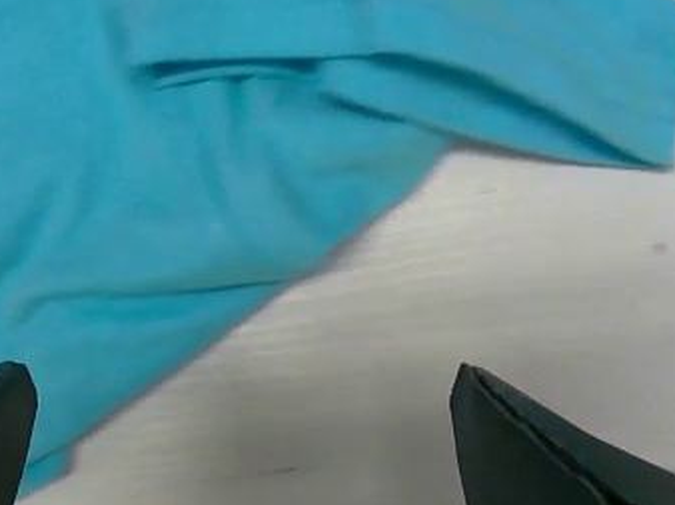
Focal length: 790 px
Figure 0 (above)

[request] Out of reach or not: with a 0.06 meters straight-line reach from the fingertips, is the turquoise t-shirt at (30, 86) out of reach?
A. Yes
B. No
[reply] A.
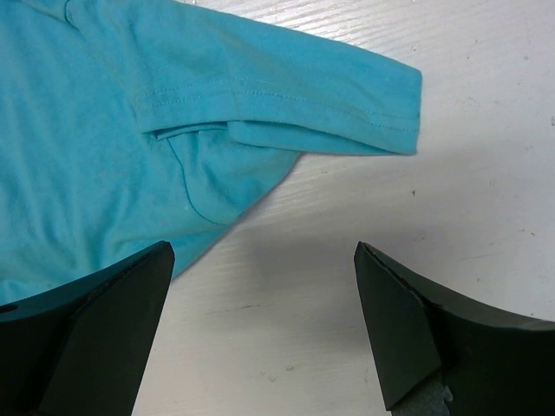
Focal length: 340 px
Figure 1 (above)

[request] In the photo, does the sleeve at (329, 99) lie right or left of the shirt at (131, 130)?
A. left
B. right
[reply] B.
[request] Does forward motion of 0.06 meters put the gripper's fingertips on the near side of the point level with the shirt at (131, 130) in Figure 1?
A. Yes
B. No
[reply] A.
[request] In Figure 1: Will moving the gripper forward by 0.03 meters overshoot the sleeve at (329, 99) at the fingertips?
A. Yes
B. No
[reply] B.
